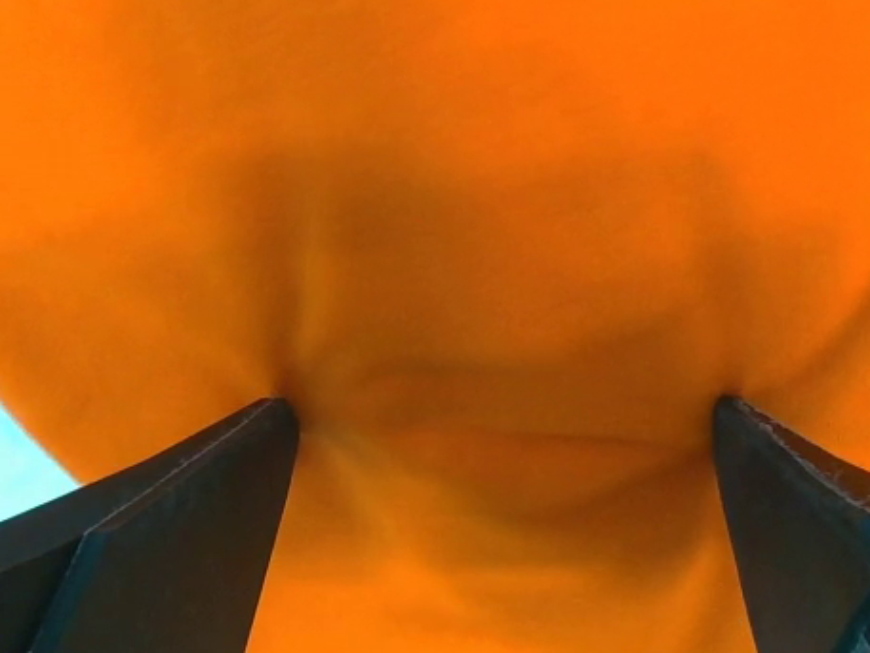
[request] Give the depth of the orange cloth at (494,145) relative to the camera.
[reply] The estimated depth of the orange cloth from the camera is 13.0cm.
